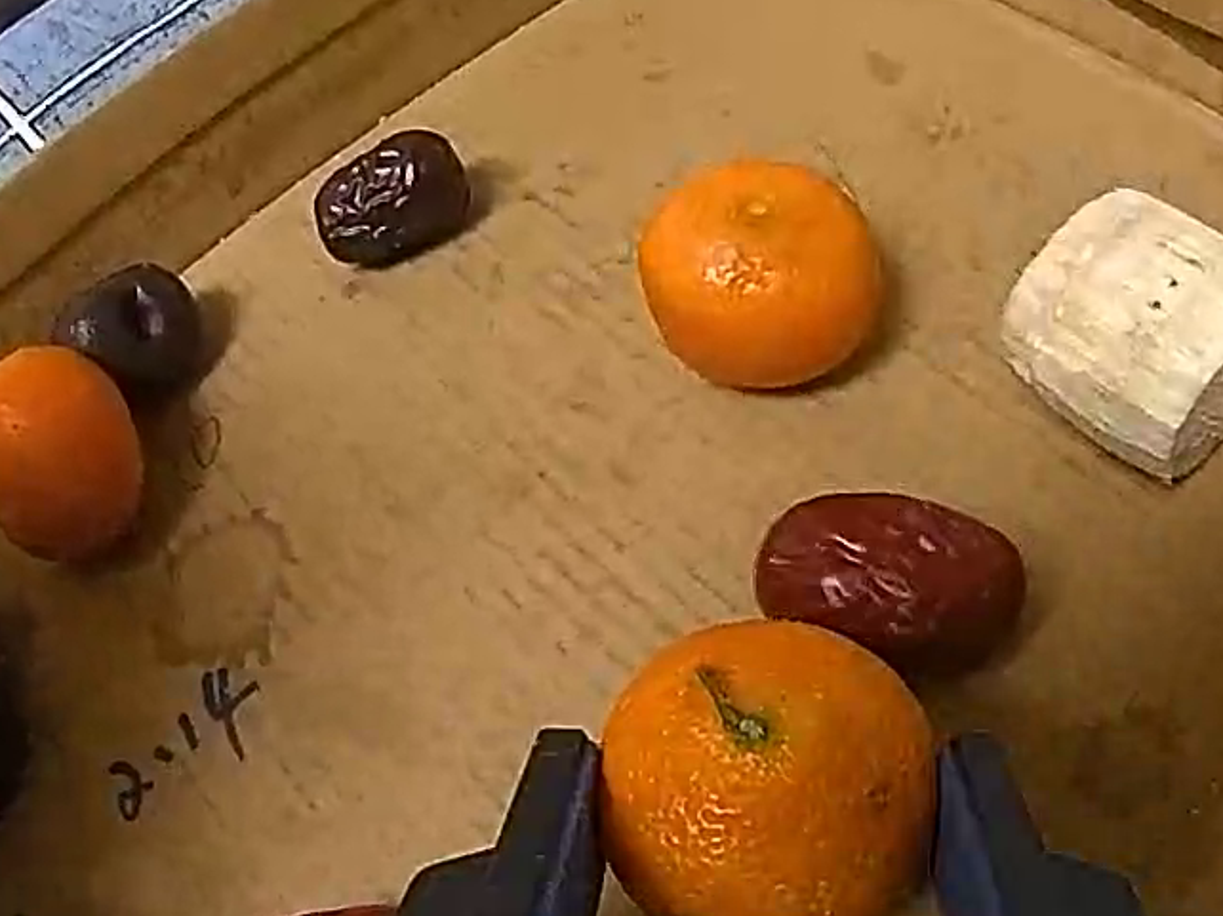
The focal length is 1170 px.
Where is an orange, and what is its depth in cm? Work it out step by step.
Location: (770, 764)
Endpoints: (604, 786), (934, 786)
Apparent span = 934 - 604 = 330 px
Actual span: about 3.1 cm
Depth = focal length * actual span / apparent span = 1170 * 3.1 / 330 = 11.0 cm
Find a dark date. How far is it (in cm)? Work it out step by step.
Location: (896, 576)
Endpoints: (772, 526), (1014, 623)
Apparent span = sqrt((1014 - 772)^2 + (623 - 526)^2) = 261 px
Actual span: about 3.2 cm
Depth = focal length * actual span / apparent span = 1170 * 3.2 / 261 = 14.3 cm
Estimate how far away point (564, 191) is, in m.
0.200
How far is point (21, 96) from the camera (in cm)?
23.4
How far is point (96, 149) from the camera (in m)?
0.182
